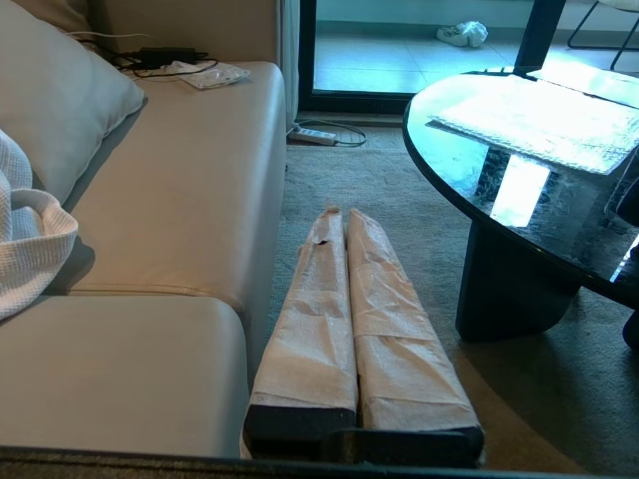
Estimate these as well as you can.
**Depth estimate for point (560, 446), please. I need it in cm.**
The depth is 77.4cm.

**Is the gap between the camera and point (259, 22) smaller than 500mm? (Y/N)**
N

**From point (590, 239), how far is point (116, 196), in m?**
Around 0.603m, point to point.

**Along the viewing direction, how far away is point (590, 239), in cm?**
Approximately 53.5cm.

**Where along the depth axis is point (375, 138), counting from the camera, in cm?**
About 176.7cm.

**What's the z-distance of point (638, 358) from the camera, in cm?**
It's 93.5cm away.

